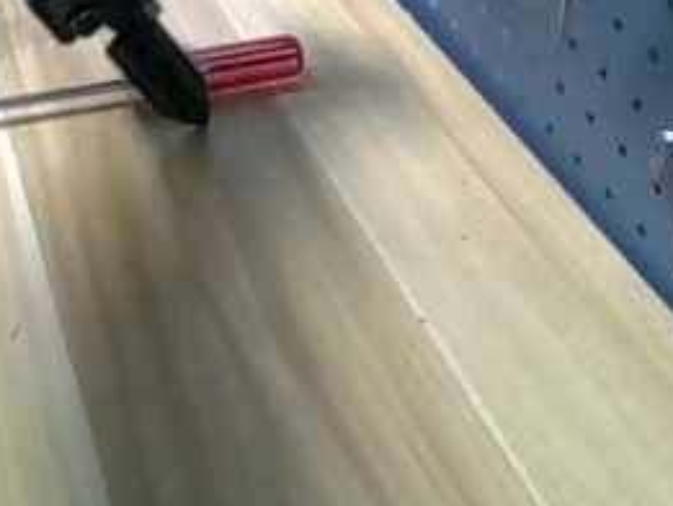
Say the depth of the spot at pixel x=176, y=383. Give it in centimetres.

38.9 cm

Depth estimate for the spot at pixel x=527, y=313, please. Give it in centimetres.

43.2 cm

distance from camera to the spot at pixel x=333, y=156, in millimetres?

497 mm

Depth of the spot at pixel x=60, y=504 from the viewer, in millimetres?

350 mm

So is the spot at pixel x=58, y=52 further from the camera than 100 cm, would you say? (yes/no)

no

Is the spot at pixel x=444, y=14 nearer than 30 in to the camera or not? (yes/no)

yes

